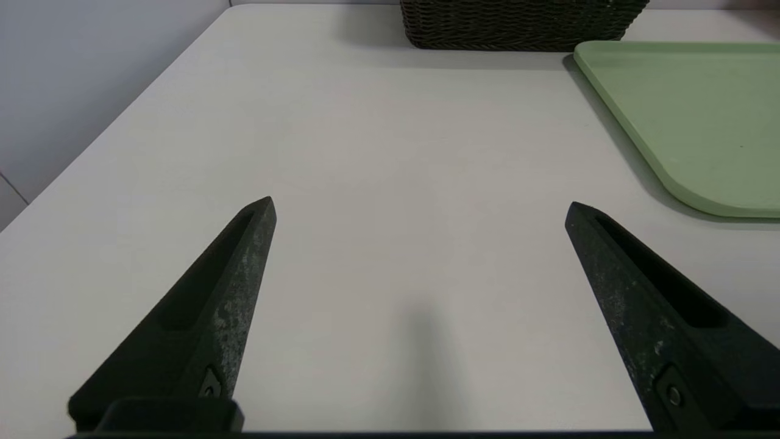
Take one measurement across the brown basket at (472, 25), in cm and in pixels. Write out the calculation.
True span ≈ 23.4 cm
Edge pixels: (404, 25), (628, 25)
Apparent span = 628 - 404 = 224 px
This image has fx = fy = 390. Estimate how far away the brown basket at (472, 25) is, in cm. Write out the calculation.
Distance = focal length × true span / apparent span = 390 × 23.4 / 224 = 40.7 cm
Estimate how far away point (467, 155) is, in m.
0.292
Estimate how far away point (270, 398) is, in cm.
16.8
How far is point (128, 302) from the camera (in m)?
0.202
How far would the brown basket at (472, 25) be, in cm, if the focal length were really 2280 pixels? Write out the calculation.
Distance = focal length × true span / apparent span = 2280 × 23.4 / 224 = 238.2 cm
